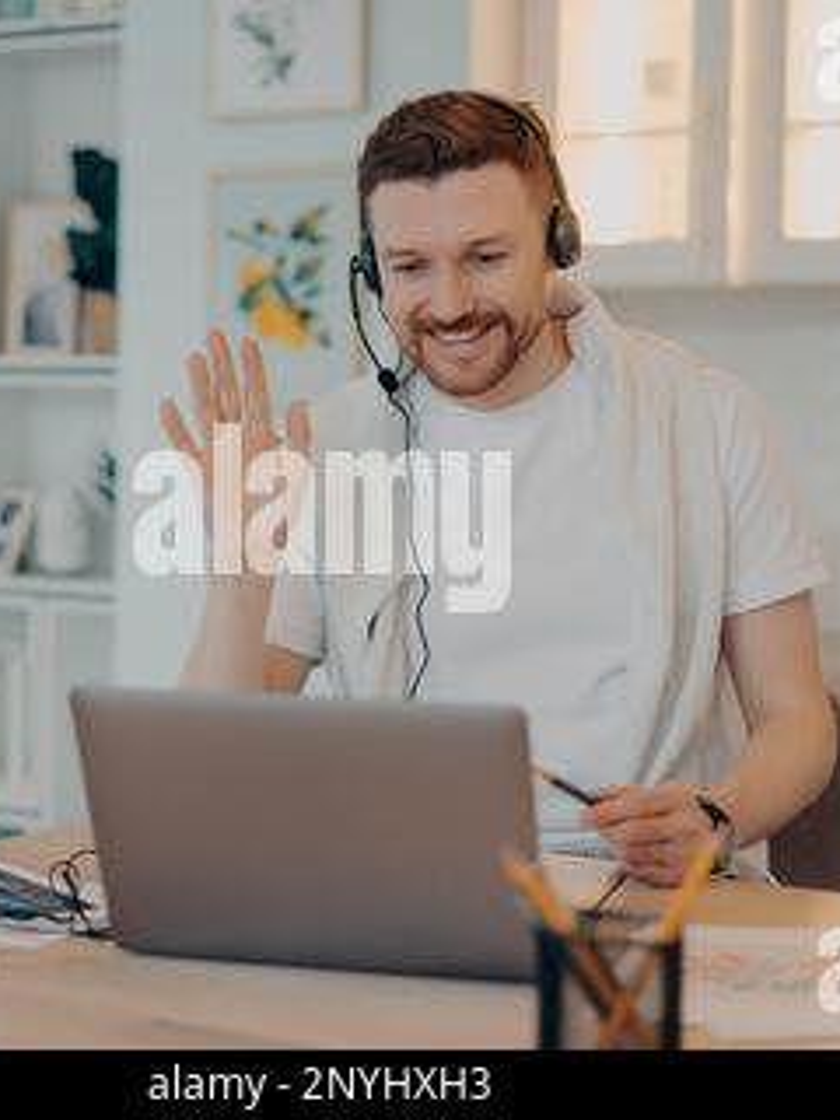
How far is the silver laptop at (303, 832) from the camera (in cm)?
138.1
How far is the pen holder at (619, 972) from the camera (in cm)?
106.8
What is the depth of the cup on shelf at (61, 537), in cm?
421.5
